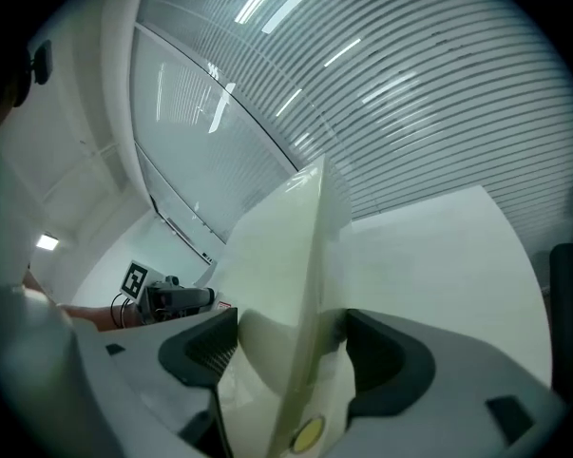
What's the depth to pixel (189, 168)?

~29.8 inches.

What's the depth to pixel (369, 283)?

~10.0 inches.

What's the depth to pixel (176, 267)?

~90.5 inches.

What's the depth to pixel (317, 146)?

~15.3 inches.

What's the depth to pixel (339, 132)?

~13.0 inches.

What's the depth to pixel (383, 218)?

~13.3 inches.

